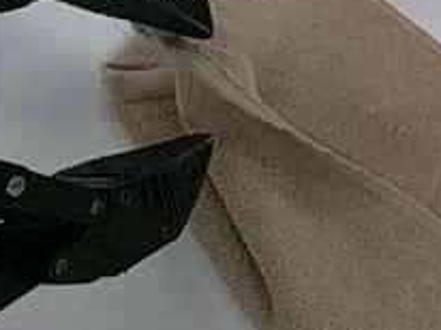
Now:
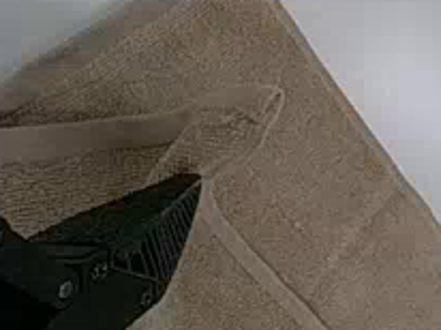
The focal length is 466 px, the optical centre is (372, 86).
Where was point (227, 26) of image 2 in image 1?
out of view
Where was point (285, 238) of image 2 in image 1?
[394, 143]
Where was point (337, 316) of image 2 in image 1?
out of view
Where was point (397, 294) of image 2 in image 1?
out of view
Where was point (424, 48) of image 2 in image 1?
out of view
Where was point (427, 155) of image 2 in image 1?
out of view
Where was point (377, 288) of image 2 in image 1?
out of view
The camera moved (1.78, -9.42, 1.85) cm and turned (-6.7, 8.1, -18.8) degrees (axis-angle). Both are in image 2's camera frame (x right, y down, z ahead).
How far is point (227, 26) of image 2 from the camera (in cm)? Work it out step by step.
Match in image 1: out of view, so can't triangulate
Depth by eye ≈ 26.6 cm
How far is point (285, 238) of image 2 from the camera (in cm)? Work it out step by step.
Match in image 1: (394, 143)
Lens distortion: small
Without the rotation = (394, 143) rotated by (6.7, -8.1, 18.8) degrees = (318, 83)
Parallax in y = 83 − 238 = -155 px
Pixels from centre = 83 − 86 = -3 px
Depth = (focal length × move down − pixels from centre × move ahead) ÷ parallax = (466 × (-9.42) − (-3) × 1.85) ÷ (-155) = (-4389.72 − (-5.55)) ÷ (-155) = -4384.17 ÷ (-155) = 28.3 cm
